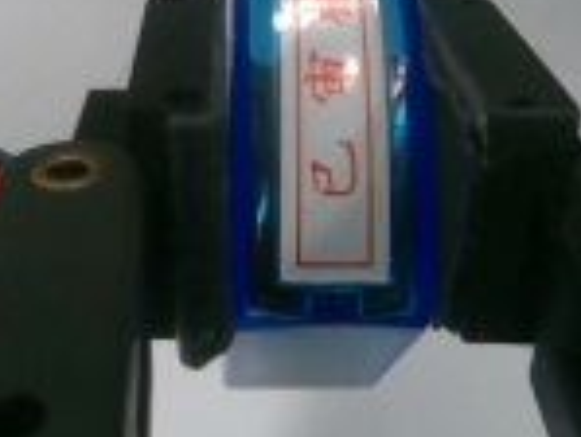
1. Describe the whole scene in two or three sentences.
A shiny blue object with a pale strip on its front and a whitish, cloudy lower end sits between dark gripper parts. The background is a plain light grey.
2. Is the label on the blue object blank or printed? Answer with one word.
Printed
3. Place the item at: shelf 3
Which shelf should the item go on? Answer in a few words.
Shelf 3
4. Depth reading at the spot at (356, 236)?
9.6 cm
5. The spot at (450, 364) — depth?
23.5 cm
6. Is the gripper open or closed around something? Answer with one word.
Closed
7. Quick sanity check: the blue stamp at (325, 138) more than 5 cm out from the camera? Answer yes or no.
yes
